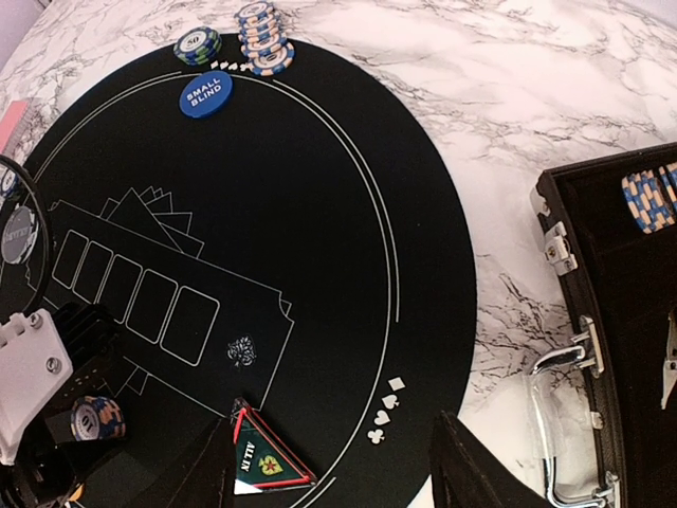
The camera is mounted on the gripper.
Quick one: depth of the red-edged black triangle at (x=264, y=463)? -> Depth: 18.9 cm.
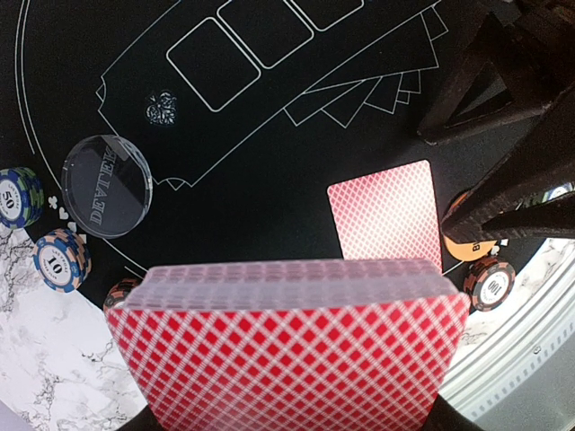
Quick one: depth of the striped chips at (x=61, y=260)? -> Depth: 15.0 cm.
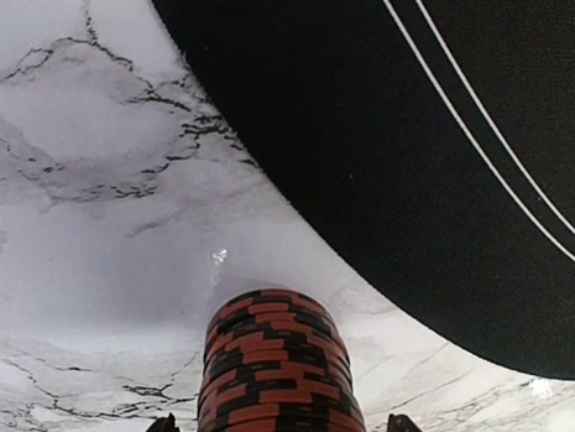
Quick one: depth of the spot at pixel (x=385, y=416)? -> Depth: 14.0 cm.
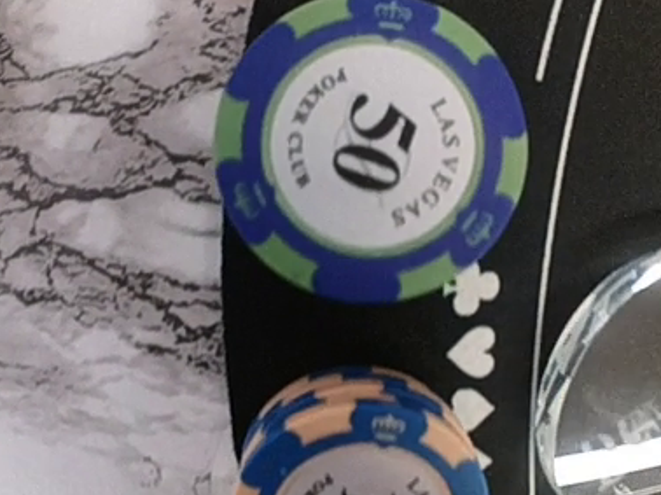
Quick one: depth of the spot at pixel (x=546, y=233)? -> Depth: 9.2 cm.
